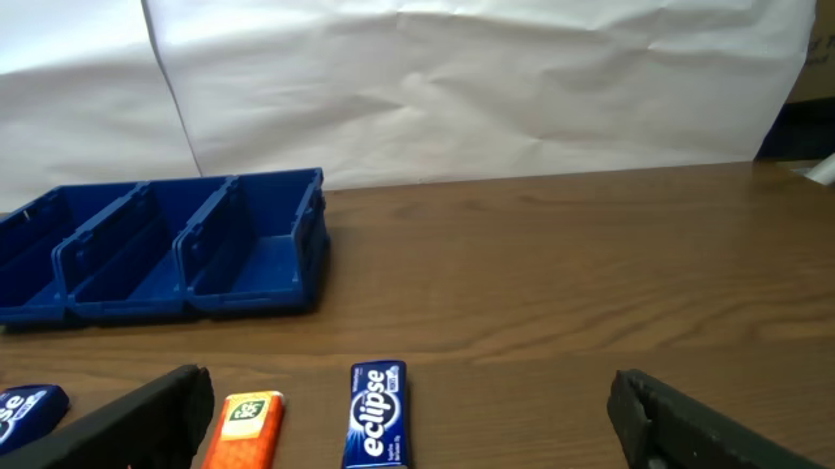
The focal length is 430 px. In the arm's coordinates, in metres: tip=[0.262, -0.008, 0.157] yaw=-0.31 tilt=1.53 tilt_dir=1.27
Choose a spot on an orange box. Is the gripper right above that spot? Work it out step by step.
Orange box: at (242, 450)
Going straight down, the gripper lands: below the image
Gap right in the image: about -0.116 m
Gap up in the image: about 0.081 m
Image right, in the arm's axes = (cos(yaw), sin(yaw)) = (cos(-0.31), sin(-0.31)) = (0.952, -0.305)
Image up, in the arm's axes = (-sin(yaw), cos(yaw)) = (0.305, 0.952)
Move = gap right * image right + gap up * image up = -0.116 * (0.952, -0.305) + 0.081 * (0.305, 0.952) = (-0.086, 0.112) m
New position = tip + move = (0.262, -0.008) + (-0.086, 0.112) = (0.176, 0.104) m
Length of the move = sqrt((-0.086)^2 + 0.112^2) = 0.141 m
Lined up (within 0.02 m)? 0.141 >= 0.02, so no
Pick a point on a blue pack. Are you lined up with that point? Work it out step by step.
Blue pack: at (379, 438)
Going straight down, the gripper lands: below the image
Gap right in the image: about -0.033 m
Gap up in the image: about 0.084 m
Image right, in the arm's axes = (cos(yaw), sin(yaw)) = (cos(-0.31), sin(-0.31)) = (0.952, -0.305)
Image up, in the arm's axes = (-sin(yaw), cos(yaw)) = (0.305, 0.952)
Move = gap right * image right + gap up * image up = -0.033 * (0.952, -0.305) + 0.084 * (0.305, 0.952) = (-0.006, 0.090) m
New position = tip + move = (0.262, -0.008) + (-0.006, 0.090) = (0.256, 0.082) m
Length of the move = sqrt((-0.006)^2 + 0.090^2) = 0.090 m
Lined up (within 0.02 m)? 0.090 >= 0.02, so no
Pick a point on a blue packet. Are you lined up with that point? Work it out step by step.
Blue packet: at (35, 403)
Going straight down, the gripper lands: below the image
Gap right in the image: about -0.267 m
Gap up in the image: about 0.112 m
Image right, in the arm's axes = (cos(yaw), sin(yaw)) = (cos(-0.31), sin(-0.31)) = (0.952, -0.305)
Image up, in the arm's axes = (-sin(yaw), cos(yaw)) = (0.305, 0.952)
Move = gap right * image right + gap up * image up = -0.267 * (0.952, -0.305) + 0.112 * (0.305, 0.952) = (-0.220, 0.188) m
New position = tip + move = (0.262, -0.008) + (-0.220, 0.188) = (0.042, 0.180) m
Length of the move = sqrt((-0.220)^2 + 0.188^2) = 0.289 m
Lined up (within 0.02 m)? 0.289 >= 0.02, so no
